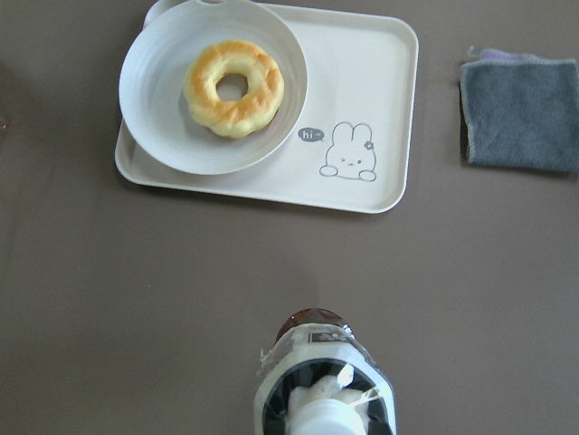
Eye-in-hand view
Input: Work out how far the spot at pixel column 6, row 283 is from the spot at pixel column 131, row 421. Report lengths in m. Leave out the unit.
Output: 0.193
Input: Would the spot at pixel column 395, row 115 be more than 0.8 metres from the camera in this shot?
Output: no
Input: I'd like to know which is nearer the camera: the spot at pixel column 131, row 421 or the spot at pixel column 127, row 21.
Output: spot at pixel column 131, row 421
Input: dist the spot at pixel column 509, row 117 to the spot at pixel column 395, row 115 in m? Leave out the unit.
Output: 0.120
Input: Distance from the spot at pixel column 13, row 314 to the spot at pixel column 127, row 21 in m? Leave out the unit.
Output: 0.346
